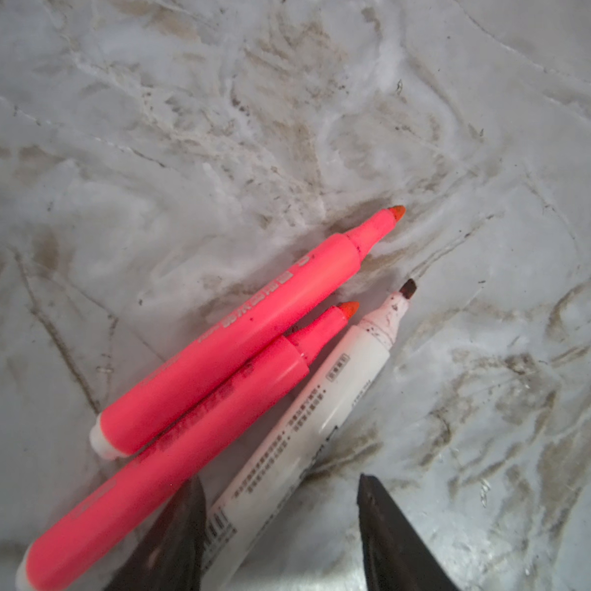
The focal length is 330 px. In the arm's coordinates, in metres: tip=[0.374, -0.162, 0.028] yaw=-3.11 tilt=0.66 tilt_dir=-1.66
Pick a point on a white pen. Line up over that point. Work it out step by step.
White pen: at (256, 495)
Going straight down, the gripper lands at: (285, 492)
Error right in the image: about -0.009 m
Error up in the image: about 0.000 m
Image right, in the arm's axes = (cos(yaw), sin(yaw)) = (cos(-3.11), sin(-3.11)) = (-1.000, -0.032)
Image up, in the arm's axes = (-sin(yaw), cos(yaw)) = (0.032, -1.000)
Move = error right * image right + error up * image up = -0.009 * (-1.000, -0.032) + 0.000 * (0.032, -1.000) = (0.009, 0.000) m
Goal = tip + move = (0.374, -0.162) + (0.009, 0.000) = (0.383, -0.162) m
Distance to move = sqrt(0.009^2 + 0.000^2) = 0.009 m
Already lined up (within 0.02 m)? 0.009 < 0.02, so yes
